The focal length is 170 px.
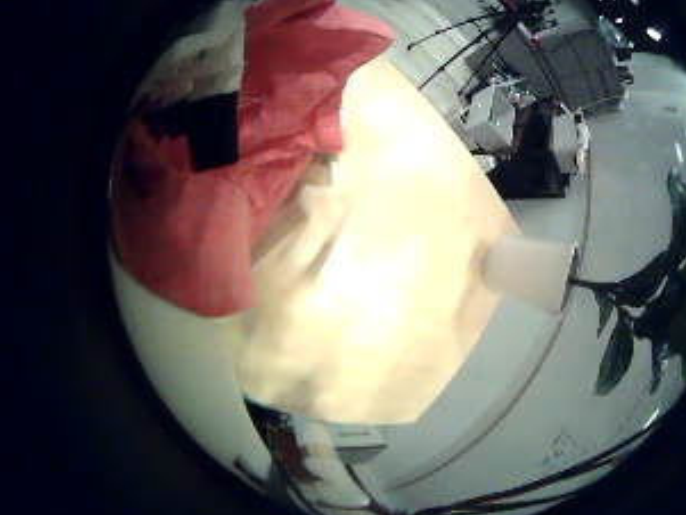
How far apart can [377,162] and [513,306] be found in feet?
3.20

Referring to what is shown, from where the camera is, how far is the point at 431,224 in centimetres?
29.3

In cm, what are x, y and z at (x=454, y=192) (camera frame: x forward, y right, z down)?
(28.2, 22.4, -13.2)

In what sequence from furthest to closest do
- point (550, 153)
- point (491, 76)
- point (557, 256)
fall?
point (491, 76) → point (550, 153) → point (557, 256)

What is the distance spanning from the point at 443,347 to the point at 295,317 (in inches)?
14.17

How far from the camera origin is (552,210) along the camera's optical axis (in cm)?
47.9

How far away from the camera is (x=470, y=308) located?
1.196 ft

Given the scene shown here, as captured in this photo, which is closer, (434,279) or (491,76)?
(434,279)

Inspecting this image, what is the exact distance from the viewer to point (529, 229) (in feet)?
2.05

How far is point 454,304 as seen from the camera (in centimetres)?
34.9

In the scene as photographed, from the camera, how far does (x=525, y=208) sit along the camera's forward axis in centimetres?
68.3

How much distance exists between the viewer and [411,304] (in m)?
0.33

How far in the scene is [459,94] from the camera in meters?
0.82

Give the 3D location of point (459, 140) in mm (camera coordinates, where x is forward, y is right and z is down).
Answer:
(252, 235, -256)

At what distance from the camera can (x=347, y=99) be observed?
221mm

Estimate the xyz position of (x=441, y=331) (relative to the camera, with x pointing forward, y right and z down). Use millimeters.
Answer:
(363, 219, 194)

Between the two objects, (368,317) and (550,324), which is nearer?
(368,317)

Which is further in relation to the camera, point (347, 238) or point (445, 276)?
point (445, 276)

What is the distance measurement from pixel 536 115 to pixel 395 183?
61.47 inches

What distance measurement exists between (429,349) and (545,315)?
0.70 meters

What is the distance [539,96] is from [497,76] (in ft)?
1.41

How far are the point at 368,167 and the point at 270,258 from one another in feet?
0.69

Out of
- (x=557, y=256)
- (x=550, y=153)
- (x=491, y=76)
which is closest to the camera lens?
(x=557, y=256)
